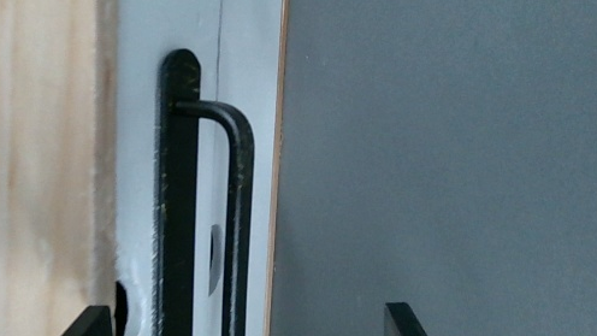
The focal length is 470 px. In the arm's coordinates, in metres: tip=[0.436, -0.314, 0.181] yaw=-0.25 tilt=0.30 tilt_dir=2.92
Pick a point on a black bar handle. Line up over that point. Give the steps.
Black bar handle: at (180, 261)
Spot straight below the gripper: (342, 216)
Gap right in the image: about -0.046 m
Gap up in the image: about 0.012 m (measured parallel to the ground, though from here the point appears below the landing spot)
Image right, in the arm's axes = (cos(yaw), sin(yaw)) = (cos(-0.25), sin(-0.25)) = (0.969, -0.247)
Image up, in the arm's axes = (-sin(yaw), cos(yaw)) = (0.247, 0.969)
Move = gap right * image right + gap up * image up = -0.046 * (0.969, -0.247) + 0.012 * (0.247, 0.969) = (-0.042, 0.023) m
Goal = tip + move = (0.436, -0.314) + (-0.042, 0.023) = (0.394, -0.291) m
Length of the move = sqrt((-0.042)^2 + 0.023^2) = 0.048 m
Lined up before the move (within 0.02 m)? 0.048 >= 0.02, so no
